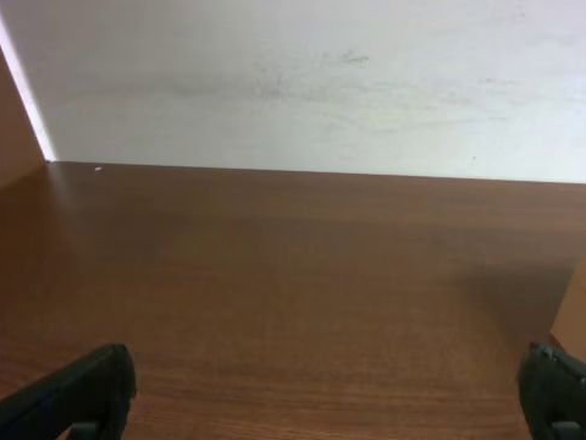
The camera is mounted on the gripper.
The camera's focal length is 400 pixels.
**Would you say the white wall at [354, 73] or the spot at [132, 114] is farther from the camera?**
The more distant is the spot at [132, 114].

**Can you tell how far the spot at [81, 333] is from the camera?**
0.354 metres.

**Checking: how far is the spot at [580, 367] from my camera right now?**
Approximately 0.071 metres.

